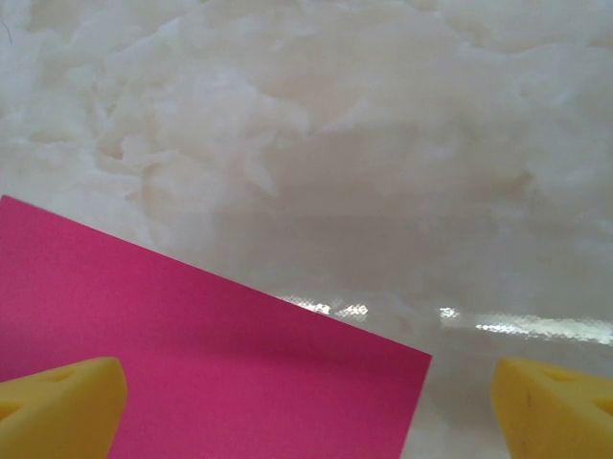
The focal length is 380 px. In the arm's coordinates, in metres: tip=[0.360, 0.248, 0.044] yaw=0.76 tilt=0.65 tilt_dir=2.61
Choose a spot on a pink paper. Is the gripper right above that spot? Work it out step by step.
Pink paper: at (239, 373)
Spot straight below the gripper: (330, 354)
Offset right in the picture ≈ -0.032 m
Offset up in the picture ≈ -0.006 m
Picture right, in the arm's axes = (cos(yaw), sin(yaw)) = (cos(0.76), sin(0.76)) = (0.725, 0.689)
Picture up, in the arm's axes = (-sin(yaw), cos(yaw)) = (-0.689, 0.725)
Move = offset right × picture right + offset up × picture up = -0.032 × (0.725, 0.689) + (-0.006) × (-0.689, 0.725) = (-0.019, -0.026) m
Target = tip + move = (0.360, 0.248) + (-0.019, -0.026) = (0.341, 0.222) m
Distance to move = √((-0.019)² + (-0.026)²) = 0.032 m
Lined up (within 0.02 m)? 0.032 ≥ 0.02, so no
